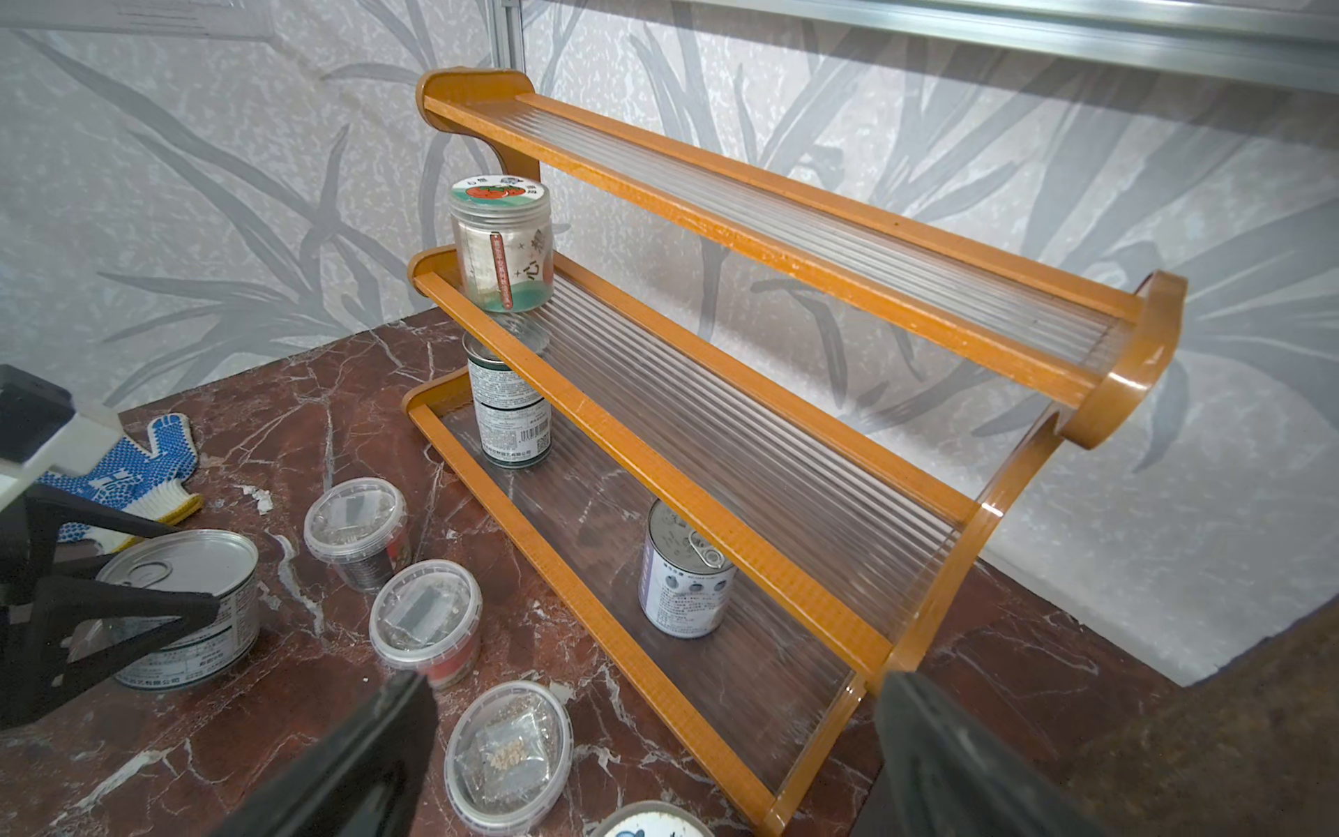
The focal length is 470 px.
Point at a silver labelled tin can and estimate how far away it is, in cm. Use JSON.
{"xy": [685, 568], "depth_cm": 32.0}
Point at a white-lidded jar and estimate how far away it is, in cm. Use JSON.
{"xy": [499, 204], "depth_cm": 37.4}
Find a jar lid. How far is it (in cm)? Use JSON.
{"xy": [429, 602], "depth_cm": 32.8}
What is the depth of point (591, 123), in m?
0.387
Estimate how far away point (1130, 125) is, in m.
0.324
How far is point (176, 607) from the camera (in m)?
0.270
